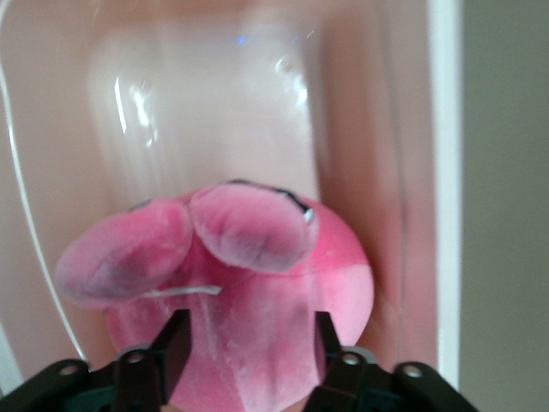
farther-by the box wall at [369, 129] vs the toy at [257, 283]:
7 centimetres
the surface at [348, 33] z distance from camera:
24 centimetres
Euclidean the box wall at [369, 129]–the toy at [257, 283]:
14 centimetres
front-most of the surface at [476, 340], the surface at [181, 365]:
the surface at [181, 365]
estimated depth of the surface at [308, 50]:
26 centimetres
